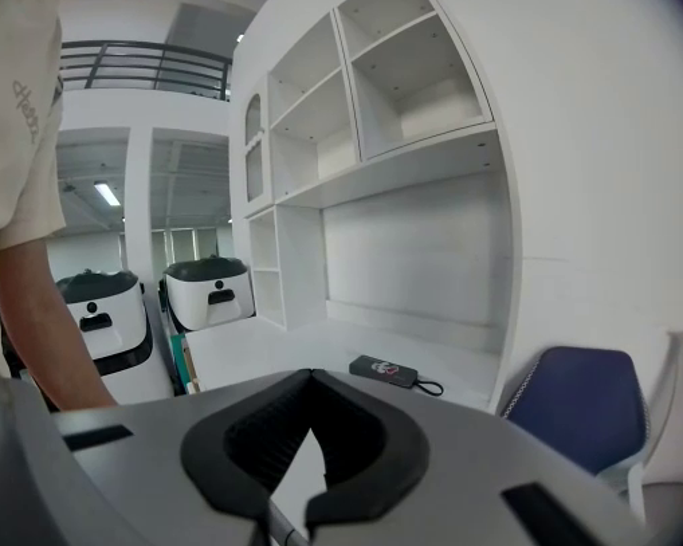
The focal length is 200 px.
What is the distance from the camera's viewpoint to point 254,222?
92.4cm

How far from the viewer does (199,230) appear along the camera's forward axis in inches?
206.14

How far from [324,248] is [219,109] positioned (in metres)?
2.138

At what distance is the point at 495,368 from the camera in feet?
1.384

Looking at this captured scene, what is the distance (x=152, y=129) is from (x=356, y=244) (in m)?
2.150

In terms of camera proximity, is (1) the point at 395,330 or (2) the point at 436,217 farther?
(1) the point at 395,330

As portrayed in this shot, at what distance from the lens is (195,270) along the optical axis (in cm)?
102.1

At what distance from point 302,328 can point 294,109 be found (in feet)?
2.765

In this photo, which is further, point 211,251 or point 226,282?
point 211,251

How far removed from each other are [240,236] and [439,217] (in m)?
1.590

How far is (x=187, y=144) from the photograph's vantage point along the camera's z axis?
1601 millimetres

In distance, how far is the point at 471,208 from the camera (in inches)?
20.24

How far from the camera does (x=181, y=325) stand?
95.7 centimetres

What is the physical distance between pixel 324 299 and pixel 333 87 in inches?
32.58

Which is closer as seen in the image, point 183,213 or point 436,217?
point 436,217

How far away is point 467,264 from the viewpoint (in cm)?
54.5

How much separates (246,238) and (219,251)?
5.273m

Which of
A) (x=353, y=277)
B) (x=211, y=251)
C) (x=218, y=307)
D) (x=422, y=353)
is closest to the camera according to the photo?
(x=422, y=353)

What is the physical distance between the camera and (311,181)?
0.854 m

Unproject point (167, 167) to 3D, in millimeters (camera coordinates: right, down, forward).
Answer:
(-2365, -1497, 2014)

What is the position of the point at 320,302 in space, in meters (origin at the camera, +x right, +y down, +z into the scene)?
(-0.097, 0.135, 0.916)

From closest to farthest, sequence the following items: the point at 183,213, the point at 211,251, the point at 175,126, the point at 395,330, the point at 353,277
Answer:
the point at 395,330 < the point at 353,277 < the point at 175,126 < the point at 183,213 < the point at 211,251

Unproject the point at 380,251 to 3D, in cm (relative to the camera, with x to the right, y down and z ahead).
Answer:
(14.3, -7.8, 73.9)
